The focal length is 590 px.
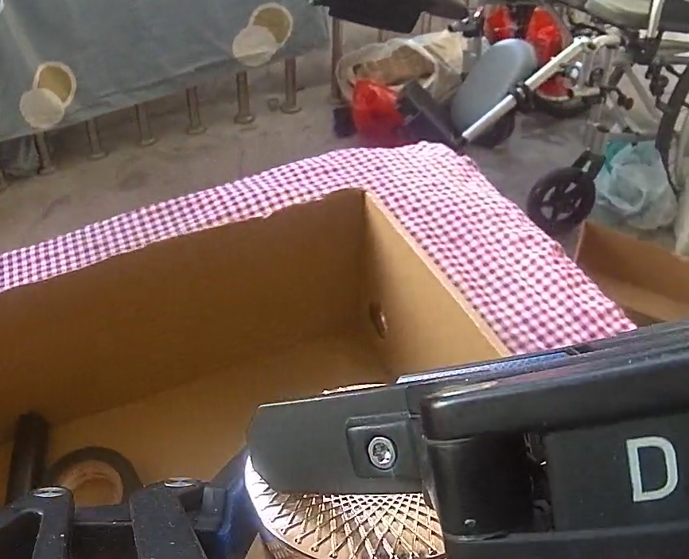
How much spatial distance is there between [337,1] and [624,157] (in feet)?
2.311

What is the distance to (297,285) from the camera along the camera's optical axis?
1.191 feet

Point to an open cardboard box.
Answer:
(186, 300)

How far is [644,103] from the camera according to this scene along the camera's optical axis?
129.4 centimetres

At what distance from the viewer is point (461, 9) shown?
44.64 inches

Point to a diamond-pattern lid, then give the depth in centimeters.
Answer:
[357,542], 10.1 centimeters

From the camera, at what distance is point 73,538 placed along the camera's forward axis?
0.280 feet

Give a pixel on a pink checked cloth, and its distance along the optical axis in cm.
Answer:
(504,252), 46.8 cm

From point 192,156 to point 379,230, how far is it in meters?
1.283

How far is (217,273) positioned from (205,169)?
1.191 m

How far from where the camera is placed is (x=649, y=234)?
124.5 centimetres

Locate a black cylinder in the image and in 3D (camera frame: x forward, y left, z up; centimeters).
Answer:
[27, 451], at (30.9, 19.0, -9.9)

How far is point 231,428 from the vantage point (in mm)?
347

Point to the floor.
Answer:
(499, 172)

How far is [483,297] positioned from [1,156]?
1435 mm

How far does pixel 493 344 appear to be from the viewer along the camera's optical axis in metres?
0.254

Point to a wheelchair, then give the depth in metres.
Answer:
[632,5], 1.008 metres

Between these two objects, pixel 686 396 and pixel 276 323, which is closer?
pixel 686 396

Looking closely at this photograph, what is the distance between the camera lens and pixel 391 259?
32.9 cm

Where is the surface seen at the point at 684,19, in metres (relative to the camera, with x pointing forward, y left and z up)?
(0.996, -0.684, 0.548)

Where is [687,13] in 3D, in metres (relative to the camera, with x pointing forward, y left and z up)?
(0.993, -0.690, 0.561)

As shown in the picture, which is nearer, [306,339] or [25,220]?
[306,339]

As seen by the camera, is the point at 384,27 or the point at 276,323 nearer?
the point at 276,323
